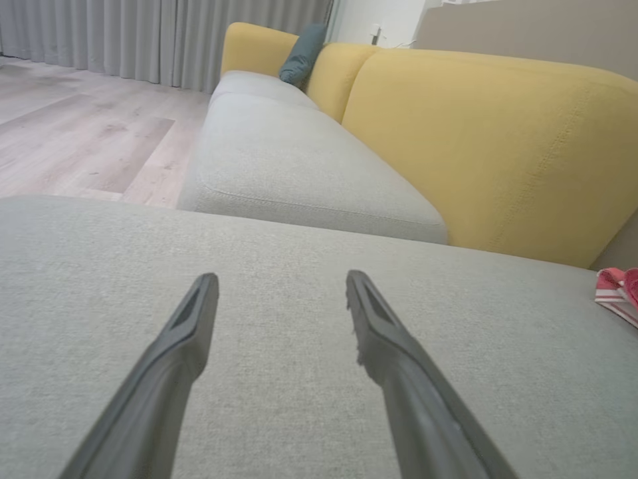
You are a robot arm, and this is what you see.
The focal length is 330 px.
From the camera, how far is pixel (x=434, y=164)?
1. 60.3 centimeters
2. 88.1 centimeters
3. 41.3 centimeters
2
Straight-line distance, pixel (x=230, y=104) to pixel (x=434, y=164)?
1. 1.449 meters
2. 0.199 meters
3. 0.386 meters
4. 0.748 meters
4
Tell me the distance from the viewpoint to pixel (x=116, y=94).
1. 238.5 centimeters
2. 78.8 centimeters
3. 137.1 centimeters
1
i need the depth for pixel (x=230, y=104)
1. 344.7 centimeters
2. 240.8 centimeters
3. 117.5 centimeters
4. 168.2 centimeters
3
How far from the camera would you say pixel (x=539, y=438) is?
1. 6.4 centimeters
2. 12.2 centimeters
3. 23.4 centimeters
3
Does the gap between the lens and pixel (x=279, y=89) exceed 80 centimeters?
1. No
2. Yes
2
